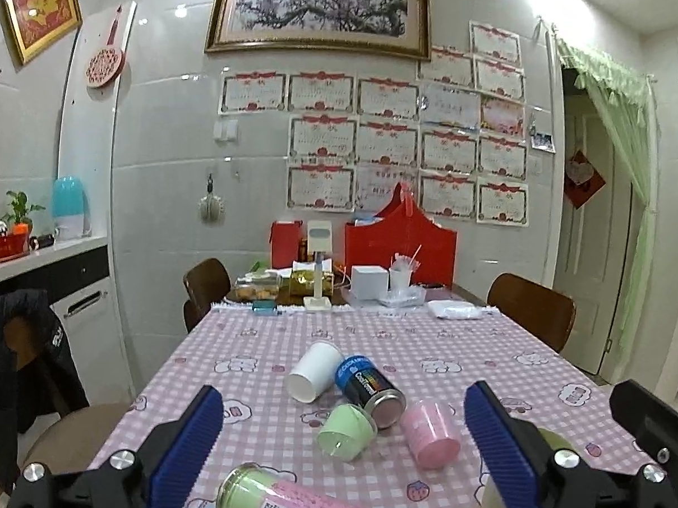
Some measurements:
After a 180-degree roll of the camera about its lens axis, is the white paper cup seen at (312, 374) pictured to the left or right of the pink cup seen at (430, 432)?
right

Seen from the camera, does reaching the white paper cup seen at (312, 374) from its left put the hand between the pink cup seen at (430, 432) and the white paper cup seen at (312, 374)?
no

